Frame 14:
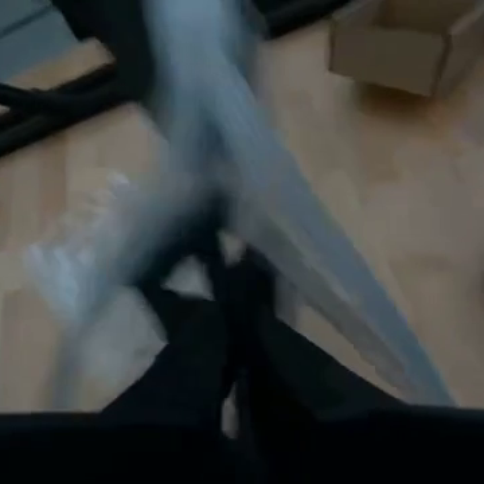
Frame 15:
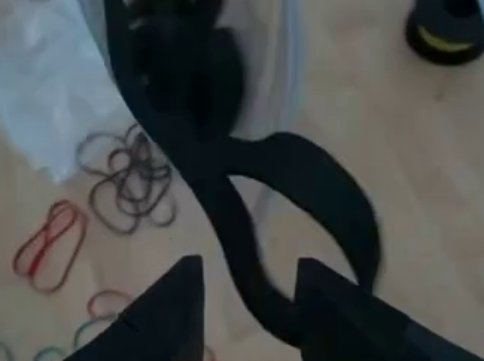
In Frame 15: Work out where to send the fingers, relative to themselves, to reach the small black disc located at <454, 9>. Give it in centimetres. 18.6 centimetres to the right / 6.2 centimetres up / 30.1 centimetres forward
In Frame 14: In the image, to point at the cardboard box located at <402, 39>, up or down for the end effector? up
